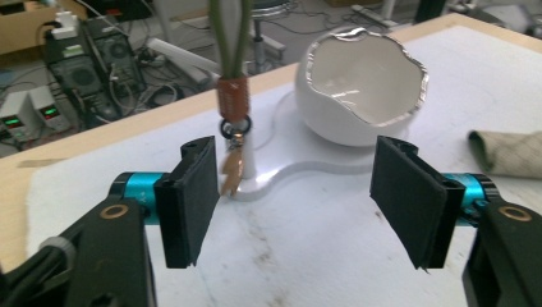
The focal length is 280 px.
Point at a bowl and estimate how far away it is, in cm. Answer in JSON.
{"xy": [362, 79], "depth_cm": 33.9}
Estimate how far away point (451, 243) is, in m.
0.251
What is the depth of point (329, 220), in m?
0.268
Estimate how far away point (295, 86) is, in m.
0.294
